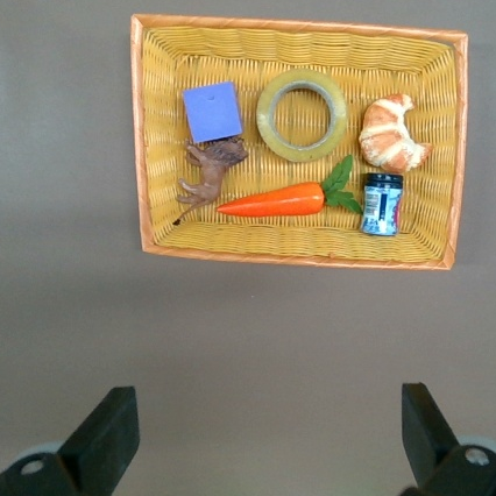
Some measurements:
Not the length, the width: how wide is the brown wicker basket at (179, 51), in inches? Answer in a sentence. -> In reality, the brown wicker basket at (179, 51) is 16 in wide.
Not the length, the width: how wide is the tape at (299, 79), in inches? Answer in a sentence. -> In reality, the tape at (299, 79) is 4 in wide.
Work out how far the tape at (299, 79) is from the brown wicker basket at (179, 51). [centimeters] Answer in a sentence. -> Going straight from the tape at (299, 79) to the brown wicker basket at (179, 51) covers 16 cm.
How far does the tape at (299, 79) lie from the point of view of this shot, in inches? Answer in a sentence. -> Seen from the camera, the tape at (299, 79) lies at a depth of 22 in.
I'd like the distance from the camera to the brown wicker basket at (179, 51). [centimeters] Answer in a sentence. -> The estimated depth of the brown wicker basket at (179, 51) from the camera is 57 cm.
